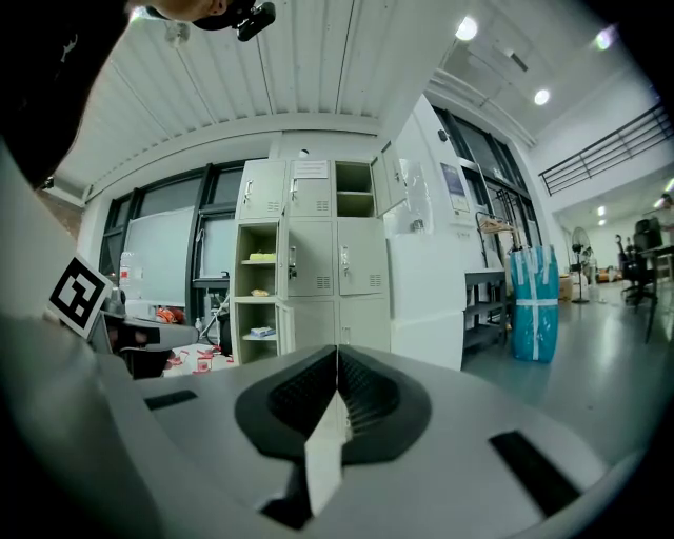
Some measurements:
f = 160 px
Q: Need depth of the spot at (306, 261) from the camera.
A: 33 inches
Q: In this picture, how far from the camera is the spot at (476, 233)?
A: 61 inches
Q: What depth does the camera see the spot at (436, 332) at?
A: 32 inches
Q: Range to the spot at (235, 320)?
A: 30 inches
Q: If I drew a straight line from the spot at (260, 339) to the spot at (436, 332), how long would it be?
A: 40 inches
